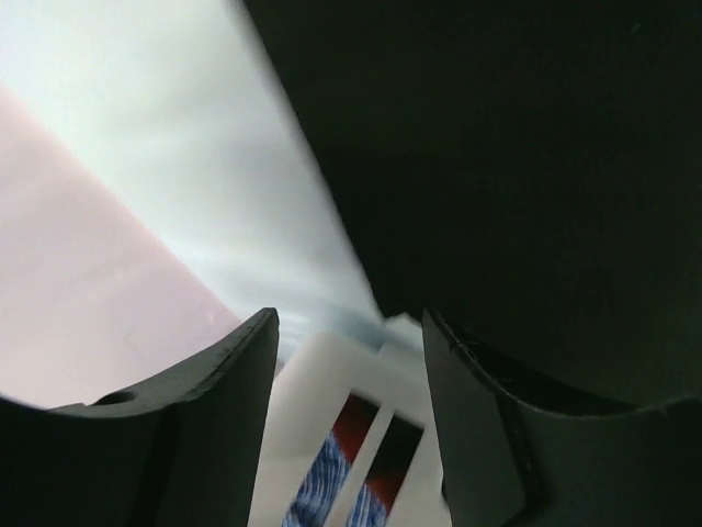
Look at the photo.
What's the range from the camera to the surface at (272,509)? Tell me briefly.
I'd estimate 5.9 inches.
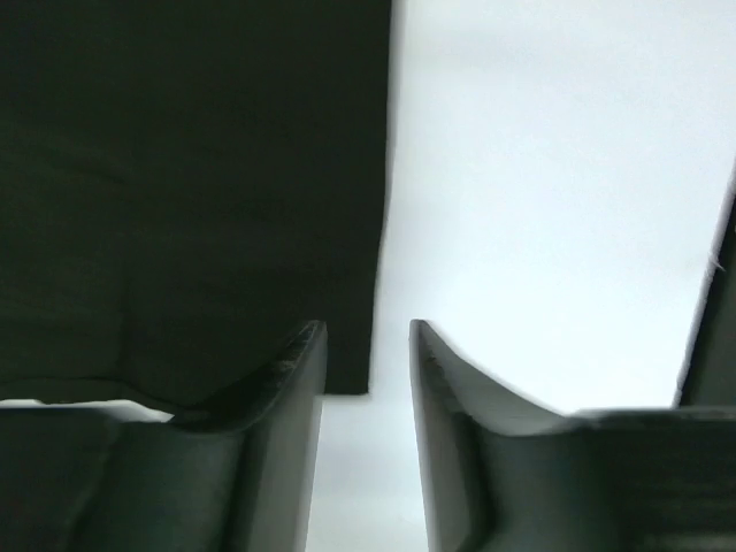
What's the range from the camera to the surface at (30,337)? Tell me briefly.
I'd estimate 8.1 inches.
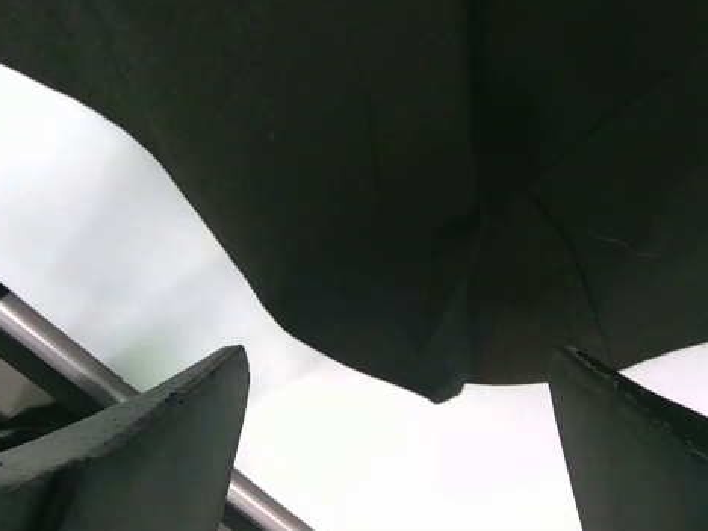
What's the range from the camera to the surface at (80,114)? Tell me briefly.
I'd estimate 8.2 inches.
